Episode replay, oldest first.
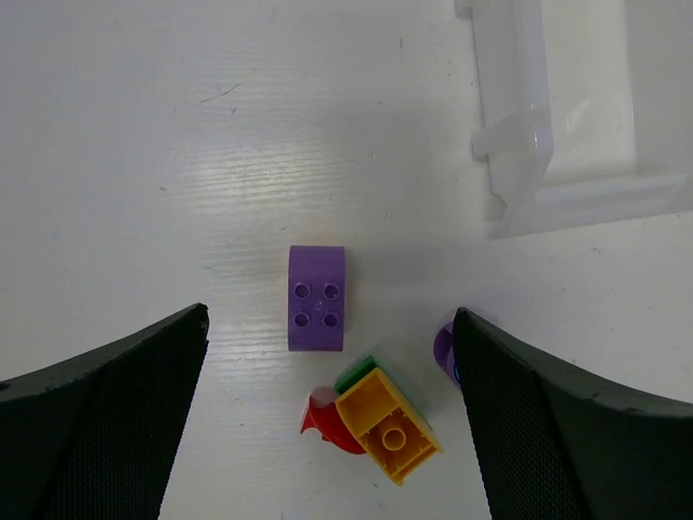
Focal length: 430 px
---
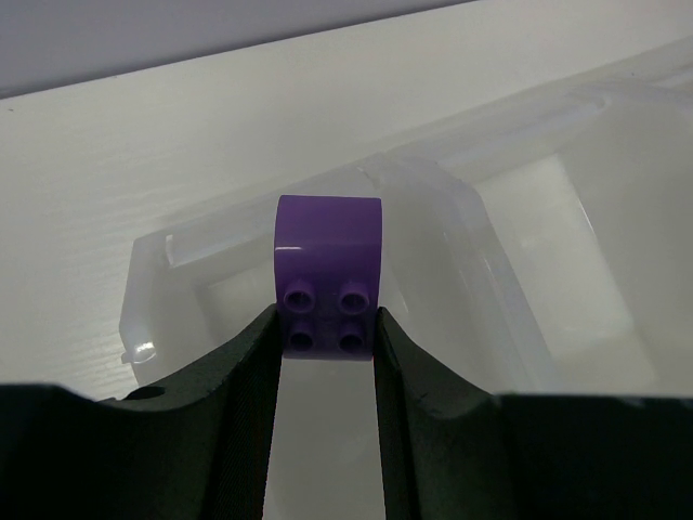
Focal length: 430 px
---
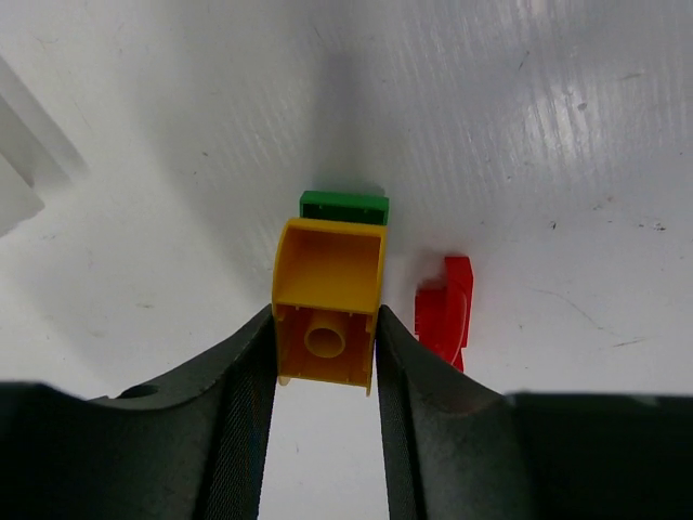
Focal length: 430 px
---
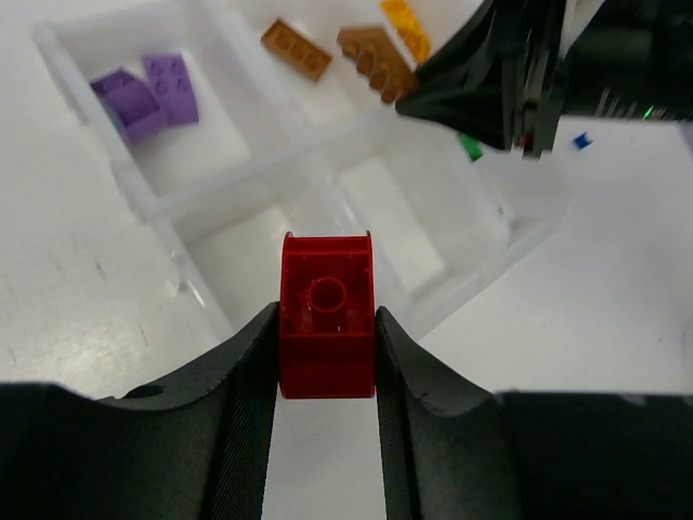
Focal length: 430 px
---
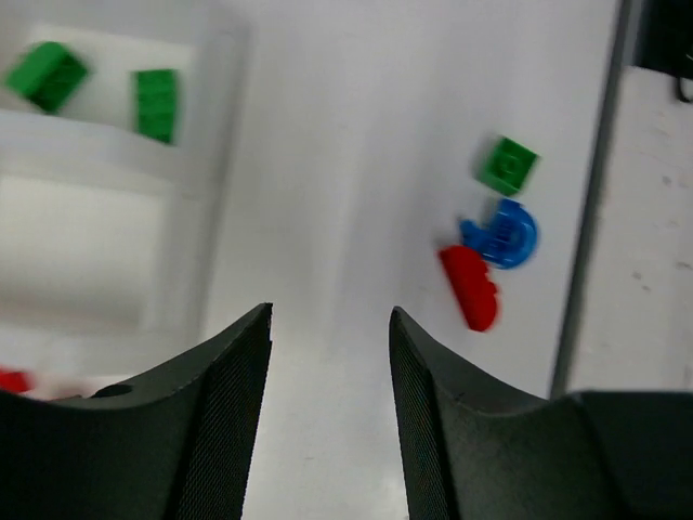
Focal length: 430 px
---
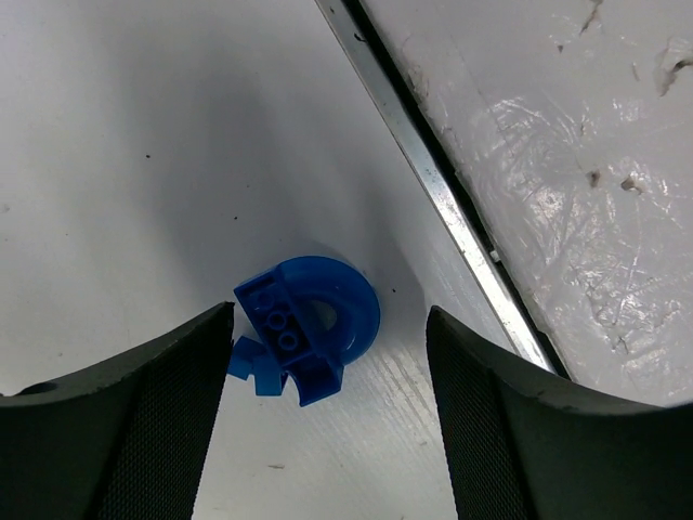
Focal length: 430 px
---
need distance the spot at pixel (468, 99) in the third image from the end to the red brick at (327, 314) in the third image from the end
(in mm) 171 mm
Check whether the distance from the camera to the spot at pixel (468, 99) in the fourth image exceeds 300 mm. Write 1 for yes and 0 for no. 0
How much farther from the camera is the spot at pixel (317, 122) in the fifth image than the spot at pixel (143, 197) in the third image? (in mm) 154 mm
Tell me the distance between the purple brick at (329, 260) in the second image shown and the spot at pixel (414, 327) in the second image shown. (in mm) 108 mm
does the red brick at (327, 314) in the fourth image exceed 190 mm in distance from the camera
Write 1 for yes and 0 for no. 0
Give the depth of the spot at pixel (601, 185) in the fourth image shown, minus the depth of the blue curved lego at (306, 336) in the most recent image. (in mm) 408 mm
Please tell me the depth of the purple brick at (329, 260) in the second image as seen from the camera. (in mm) 122 mm
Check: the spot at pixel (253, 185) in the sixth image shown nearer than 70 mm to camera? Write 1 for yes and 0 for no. 0
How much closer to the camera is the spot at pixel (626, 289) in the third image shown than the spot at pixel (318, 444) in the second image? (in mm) 45 mm
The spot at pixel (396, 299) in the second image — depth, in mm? 220 mm
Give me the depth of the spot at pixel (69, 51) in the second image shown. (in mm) 195 mm
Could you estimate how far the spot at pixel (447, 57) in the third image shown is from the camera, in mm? 131 mm
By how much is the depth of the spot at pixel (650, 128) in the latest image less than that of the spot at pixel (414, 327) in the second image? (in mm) 86 mm
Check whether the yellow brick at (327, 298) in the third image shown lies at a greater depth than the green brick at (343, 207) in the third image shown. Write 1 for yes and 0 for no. 0
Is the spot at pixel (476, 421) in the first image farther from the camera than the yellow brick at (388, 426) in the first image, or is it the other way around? The yellow brick at (388, 426) in the first image
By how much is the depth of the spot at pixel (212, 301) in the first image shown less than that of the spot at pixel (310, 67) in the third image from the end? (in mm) 134 mm
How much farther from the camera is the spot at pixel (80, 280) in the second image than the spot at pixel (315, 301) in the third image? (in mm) 77 mm
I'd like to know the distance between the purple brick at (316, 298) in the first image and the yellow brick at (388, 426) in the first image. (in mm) 81 mm
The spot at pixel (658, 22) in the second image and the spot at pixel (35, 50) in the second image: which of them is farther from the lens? The spot at pixel (658, 22) in the second image
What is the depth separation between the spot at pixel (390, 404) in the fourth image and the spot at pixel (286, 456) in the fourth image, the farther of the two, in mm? 243 mm
